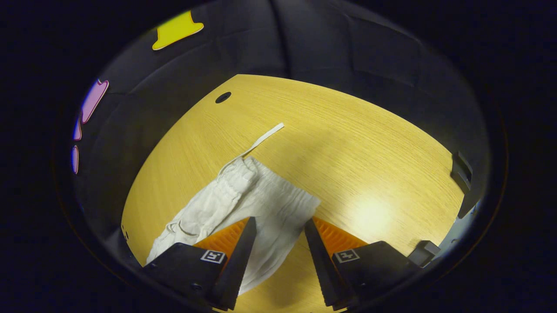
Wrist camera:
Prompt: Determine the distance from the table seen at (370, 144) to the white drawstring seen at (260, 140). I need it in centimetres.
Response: The distance is about 17.3 cm.

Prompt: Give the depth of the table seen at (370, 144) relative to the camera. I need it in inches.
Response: 6.7 in.

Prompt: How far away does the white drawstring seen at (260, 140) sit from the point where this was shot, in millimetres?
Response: I'd estimate 228 mm.

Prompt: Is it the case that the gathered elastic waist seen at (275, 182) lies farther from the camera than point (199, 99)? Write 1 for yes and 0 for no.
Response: 0

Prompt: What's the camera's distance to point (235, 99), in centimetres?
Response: Looks like 34.5 cm.

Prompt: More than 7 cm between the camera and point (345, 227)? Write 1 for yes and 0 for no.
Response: 1

